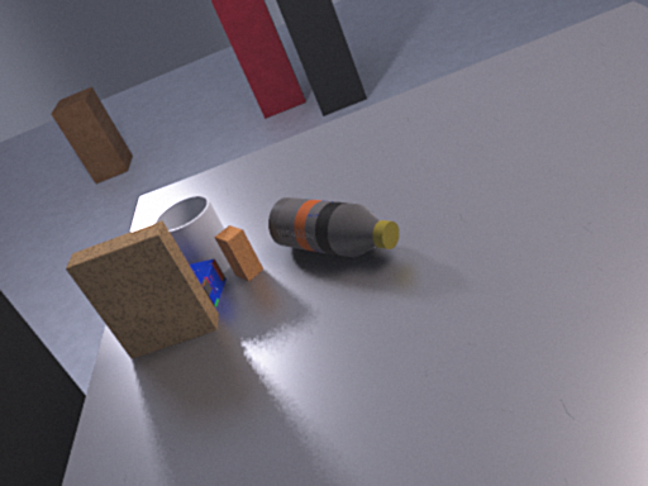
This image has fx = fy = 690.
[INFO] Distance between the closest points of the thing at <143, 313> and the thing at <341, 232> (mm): 107mm
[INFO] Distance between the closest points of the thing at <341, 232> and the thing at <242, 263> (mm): 27mm
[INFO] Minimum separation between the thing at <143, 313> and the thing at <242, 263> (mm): 56mm
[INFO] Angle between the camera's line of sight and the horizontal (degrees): 32 deg
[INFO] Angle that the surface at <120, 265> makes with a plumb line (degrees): 0 deg
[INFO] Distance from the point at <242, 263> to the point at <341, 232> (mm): 134mm
